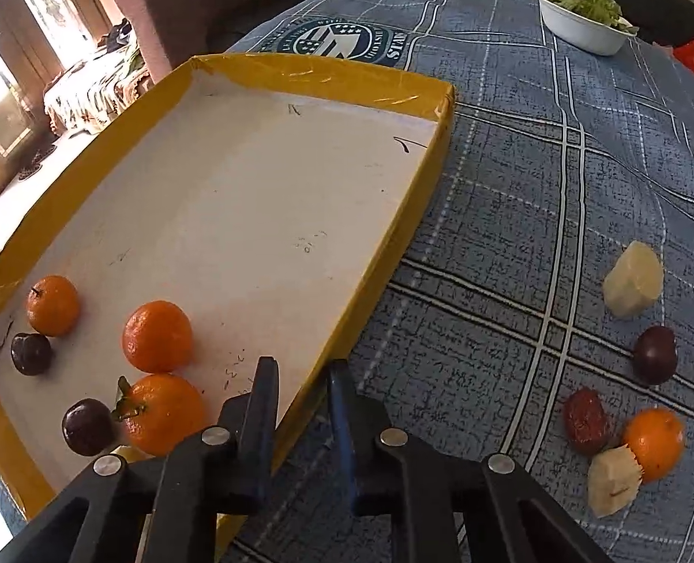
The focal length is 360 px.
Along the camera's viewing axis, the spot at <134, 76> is 46 in out.
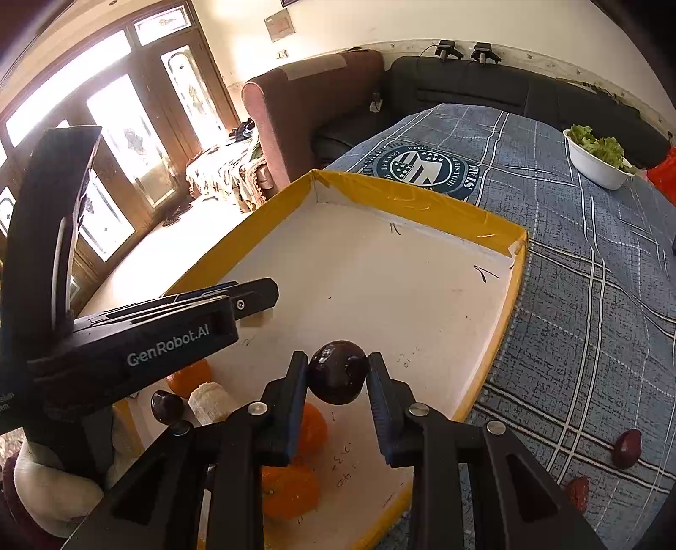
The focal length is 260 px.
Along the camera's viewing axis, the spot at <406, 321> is 7 in out.
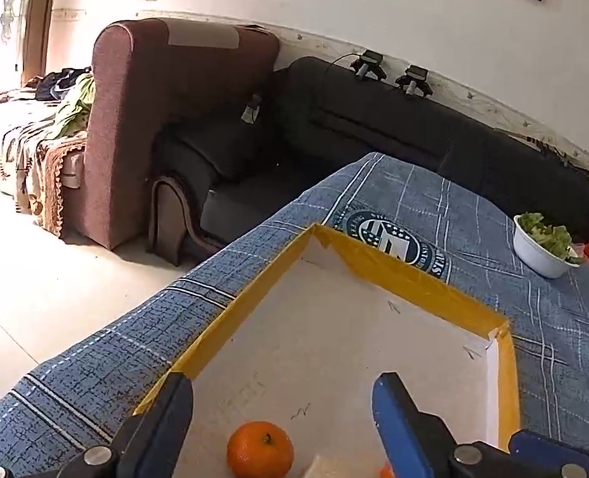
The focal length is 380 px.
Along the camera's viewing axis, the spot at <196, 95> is 55 in out.
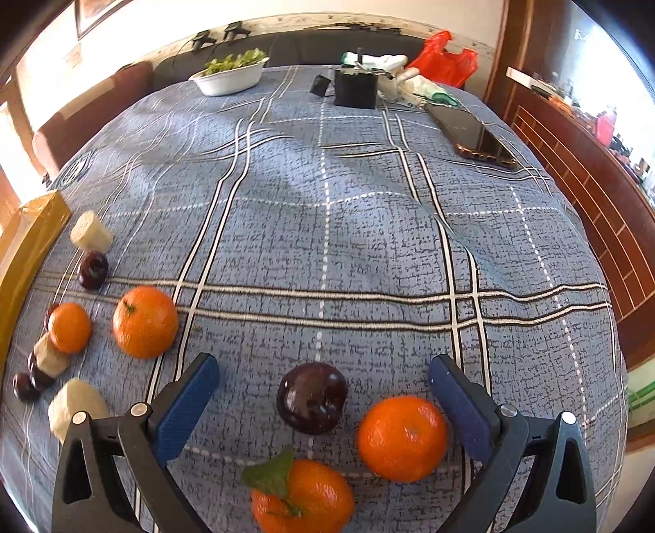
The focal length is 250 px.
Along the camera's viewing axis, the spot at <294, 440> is 4 in out.
